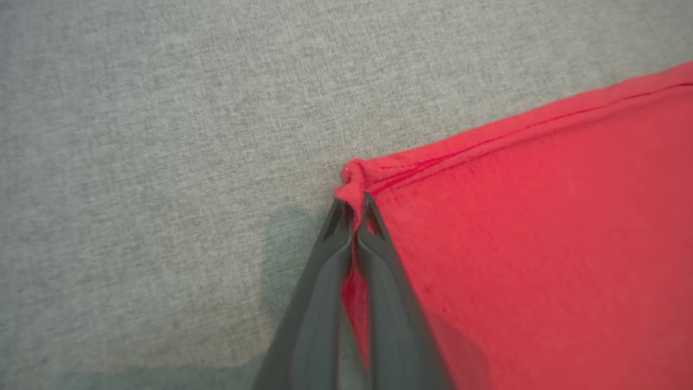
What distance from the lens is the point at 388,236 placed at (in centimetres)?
8.1

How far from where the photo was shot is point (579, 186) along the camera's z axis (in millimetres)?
102

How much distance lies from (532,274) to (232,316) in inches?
4.19

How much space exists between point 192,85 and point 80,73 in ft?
0.141

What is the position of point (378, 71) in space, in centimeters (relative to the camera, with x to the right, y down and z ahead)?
(1.3, -4.5, 10.2)

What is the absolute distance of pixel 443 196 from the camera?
9.7 centimetres

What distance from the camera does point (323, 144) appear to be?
9.5cm

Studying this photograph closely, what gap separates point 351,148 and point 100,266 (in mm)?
92

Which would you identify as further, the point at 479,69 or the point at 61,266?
the point at 479,69

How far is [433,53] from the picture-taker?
10.5 cm

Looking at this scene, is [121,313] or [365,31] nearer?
[121,313]

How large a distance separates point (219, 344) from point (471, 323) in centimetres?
8.5

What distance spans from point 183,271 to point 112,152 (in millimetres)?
48

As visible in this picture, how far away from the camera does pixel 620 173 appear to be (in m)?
0.104

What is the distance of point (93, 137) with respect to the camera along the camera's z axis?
89 mm

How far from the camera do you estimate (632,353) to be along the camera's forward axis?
0.306 feet

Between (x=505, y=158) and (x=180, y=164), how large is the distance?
0.392ft

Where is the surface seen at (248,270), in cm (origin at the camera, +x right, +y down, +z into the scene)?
(-3.2, 2.8, 8.7)

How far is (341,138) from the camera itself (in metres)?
0.096

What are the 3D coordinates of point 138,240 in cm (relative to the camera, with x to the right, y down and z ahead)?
(-6.8, 1.8, 8.5)

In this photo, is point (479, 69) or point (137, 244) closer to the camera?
point (137, 244)
